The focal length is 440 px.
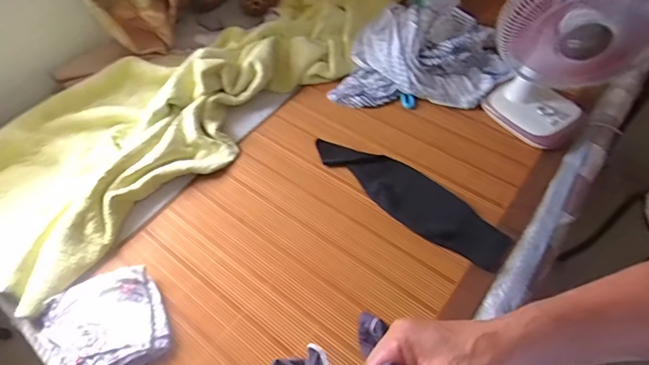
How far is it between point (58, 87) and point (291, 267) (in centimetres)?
108.8

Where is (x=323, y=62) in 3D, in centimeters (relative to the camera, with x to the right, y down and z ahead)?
(-0.8, -40.9, 148.6)

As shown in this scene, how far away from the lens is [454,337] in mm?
357

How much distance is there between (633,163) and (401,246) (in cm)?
114.6

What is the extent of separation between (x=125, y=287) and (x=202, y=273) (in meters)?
0.178

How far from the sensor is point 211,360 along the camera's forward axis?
2.935ft

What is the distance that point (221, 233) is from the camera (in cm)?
109.6

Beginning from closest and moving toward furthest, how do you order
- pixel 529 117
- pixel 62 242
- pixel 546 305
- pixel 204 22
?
pixel 546 305, pixel 62 242, pixel 529 117, pixel 204 22

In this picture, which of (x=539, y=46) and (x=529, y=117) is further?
(x=529, y=117)

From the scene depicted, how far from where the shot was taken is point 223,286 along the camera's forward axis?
100.8 cm

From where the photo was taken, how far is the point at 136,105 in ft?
4.410

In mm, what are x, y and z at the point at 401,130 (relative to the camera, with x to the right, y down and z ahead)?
(225, -159, 1351)

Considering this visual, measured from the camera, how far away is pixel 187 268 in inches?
40.65

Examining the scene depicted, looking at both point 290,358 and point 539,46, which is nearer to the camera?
point 290,358

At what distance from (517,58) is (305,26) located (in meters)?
0.668

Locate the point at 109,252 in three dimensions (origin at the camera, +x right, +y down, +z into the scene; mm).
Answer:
(-540, 176, 1042)

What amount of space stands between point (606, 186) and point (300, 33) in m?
1.304

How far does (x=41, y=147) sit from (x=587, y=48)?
1493 millimetres

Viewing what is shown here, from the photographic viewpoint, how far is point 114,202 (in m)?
1.087

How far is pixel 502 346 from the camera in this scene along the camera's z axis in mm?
346

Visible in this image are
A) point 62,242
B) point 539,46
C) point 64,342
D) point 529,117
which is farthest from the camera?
point 529,117

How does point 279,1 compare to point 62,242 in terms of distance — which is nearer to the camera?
point 62,242

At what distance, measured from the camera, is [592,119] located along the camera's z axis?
4.527 feet
